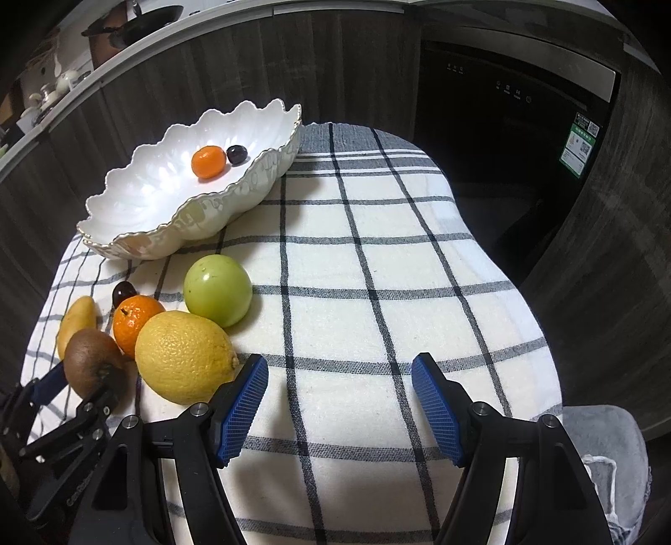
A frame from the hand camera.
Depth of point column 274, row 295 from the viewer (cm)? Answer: Depth: 18.0 centimeters.
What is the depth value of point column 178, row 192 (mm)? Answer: About 271 millimeters.
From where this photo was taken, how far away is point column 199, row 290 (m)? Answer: Somewhere near 0.139 meters.
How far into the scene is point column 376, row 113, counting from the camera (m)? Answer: 0.667 meters.
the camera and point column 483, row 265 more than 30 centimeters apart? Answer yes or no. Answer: No.
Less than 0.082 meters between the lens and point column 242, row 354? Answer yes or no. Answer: No.
